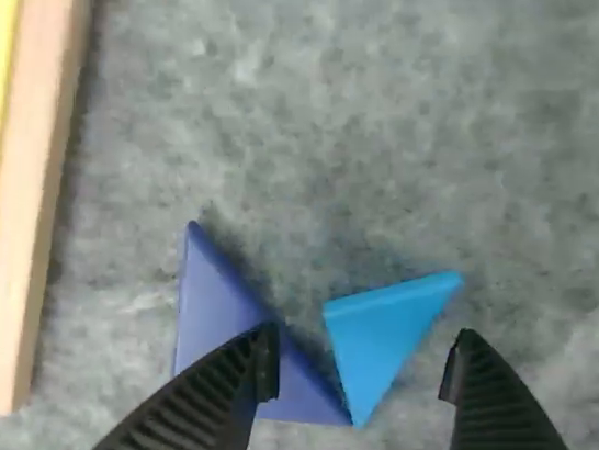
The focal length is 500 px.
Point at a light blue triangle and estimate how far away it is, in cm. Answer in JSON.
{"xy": [385, 326], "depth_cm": 12.0}
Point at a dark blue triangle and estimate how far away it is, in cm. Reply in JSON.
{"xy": [221, 314], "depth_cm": 12.6}
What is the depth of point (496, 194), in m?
0.12
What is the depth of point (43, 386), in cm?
14.4
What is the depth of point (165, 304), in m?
0.13
